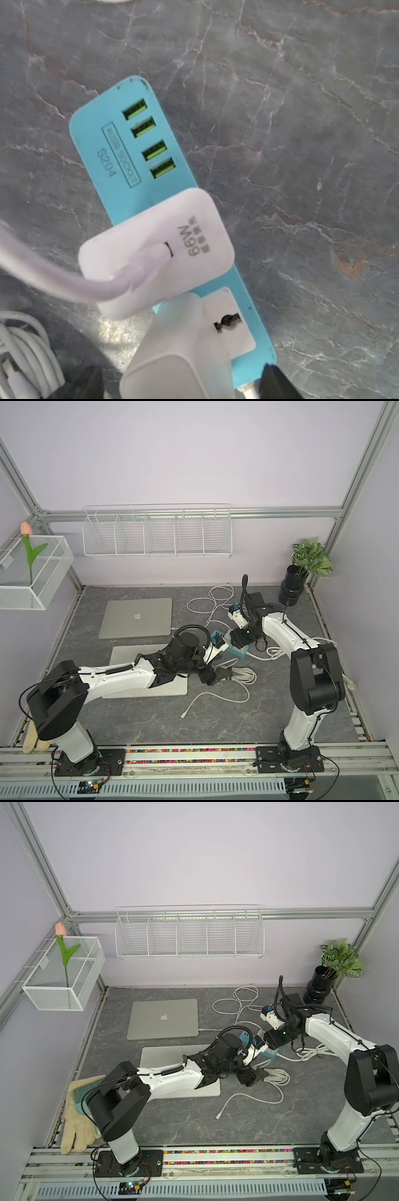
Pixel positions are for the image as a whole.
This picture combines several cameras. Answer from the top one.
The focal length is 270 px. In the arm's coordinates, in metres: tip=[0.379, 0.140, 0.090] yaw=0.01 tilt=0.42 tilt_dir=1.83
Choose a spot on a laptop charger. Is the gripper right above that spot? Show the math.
Laptop charger: pixel (183, 227)
Going straight down, the gripper lands at: (192, 309)
Offset right in the image ~ 0.001 m
Offset up in the image ~ 0.051 m
Image right, in the arm's axes = (cos(yaw), sin(yaw)) = (cos(0.01), sin(0.01)) = (1.000, 0.010)
Image up, in the arm's axes = (-sin(yaw), cos(yaw)) = (-0.010, 1.000)
Move = offset right * image right + offset up * image up = 0.001 * (1.000, 0.010) + 0.051 * (-0.010, 1.000) = (0.000, 0.051) m
Goal = tip + move = (0.379, 0.140) + (0.000, 0.051) = (0.379, 0.191) m
Length of the move = sqrt(0.000**2 + 0.051**2) = 0.051 m
Lined up (within 0.02 m)? 0.051 >= 0.02, so no
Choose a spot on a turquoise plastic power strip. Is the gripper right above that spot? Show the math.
Turquoise plastic power strip: pixel (108, 161)
Going straight down, the gripper lands at: (192, 309)
Offset right in the image ~ -0.042 m
Offset up in the image ~ 0.080 m
Image right, in the arm's axes = (cos(yaw), sin(yaw)) = (cos(0.01), sin(0.01)) = (1.000, 0.010)
Image up, in the arm's axes = (-sin(yaw), cos(yaw)) = (-0.010, 1.000)
Move = offset right * image right + offset up * image up = -0.042 * (1.000, 0.010) + 0.080 * (-0.010, 1.000) = (-0.043, 0.080) m
Goal = tip + move = (0.379, 0.140) + (-0.043, 0.080) = (0.336, 0.220) m
Length of the move = sqrt((-0.043)**2 + 0.080**2) = 0.091 m
Lined up (within 0.02 m)? 0.091 >= 0.02, so no
